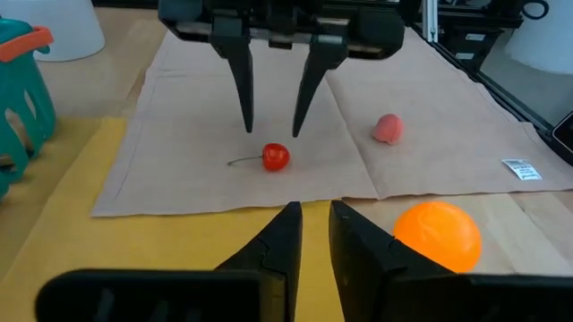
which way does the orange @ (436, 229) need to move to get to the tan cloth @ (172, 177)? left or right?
left
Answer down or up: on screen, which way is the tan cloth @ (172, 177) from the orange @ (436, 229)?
up
